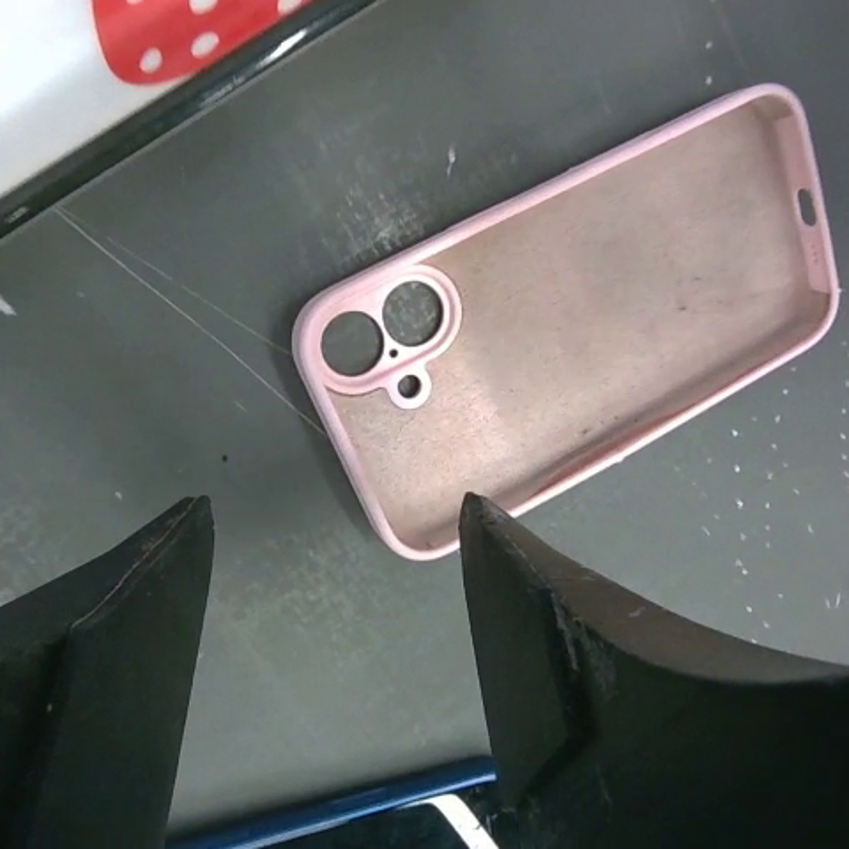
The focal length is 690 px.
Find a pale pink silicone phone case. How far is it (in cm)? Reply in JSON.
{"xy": [632, 290], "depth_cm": 19.2}
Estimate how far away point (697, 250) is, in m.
0.20
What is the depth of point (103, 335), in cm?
16.2
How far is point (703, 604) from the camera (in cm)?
22.2
